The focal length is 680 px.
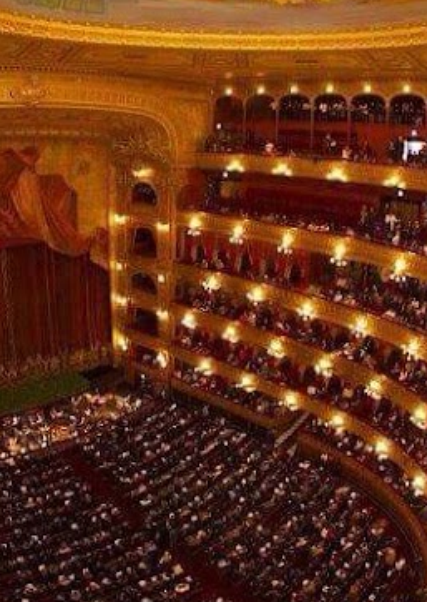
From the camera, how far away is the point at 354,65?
1908 cm

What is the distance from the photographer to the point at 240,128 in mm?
25552

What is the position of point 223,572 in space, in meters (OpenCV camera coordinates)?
(0.23, 6.24, 16.49)

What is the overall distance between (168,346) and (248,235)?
5.57 meters

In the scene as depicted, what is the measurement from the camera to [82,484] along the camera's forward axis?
65.8 feet

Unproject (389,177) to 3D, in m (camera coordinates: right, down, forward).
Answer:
(5.35, -3.78, 20.28)

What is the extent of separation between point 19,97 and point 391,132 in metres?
12.1

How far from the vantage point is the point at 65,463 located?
70.6ft

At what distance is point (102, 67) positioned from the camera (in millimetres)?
19594

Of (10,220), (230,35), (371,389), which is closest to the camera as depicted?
(230,35)

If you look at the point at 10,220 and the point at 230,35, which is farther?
the point at 10,220

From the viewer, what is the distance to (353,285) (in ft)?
76.5

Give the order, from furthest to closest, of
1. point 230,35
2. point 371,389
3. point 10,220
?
1. point 10,220
2. point 371,389
3. point 230,35

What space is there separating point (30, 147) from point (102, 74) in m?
4.44

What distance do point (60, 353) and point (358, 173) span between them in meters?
13.5

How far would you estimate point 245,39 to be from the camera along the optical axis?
1624 cm

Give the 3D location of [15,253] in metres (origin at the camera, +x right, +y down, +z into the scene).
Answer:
(-7.42, -1.81, 25.27)

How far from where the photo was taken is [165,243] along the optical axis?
25633 mm

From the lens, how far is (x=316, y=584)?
15476 millimetres

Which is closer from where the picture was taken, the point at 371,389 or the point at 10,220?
the point at 371,389

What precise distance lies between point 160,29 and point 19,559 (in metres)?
12.8

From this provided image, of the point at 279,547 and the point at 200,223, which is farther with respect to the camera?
the point at 200,223

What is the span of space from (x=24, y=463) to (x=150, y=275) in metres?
8.70
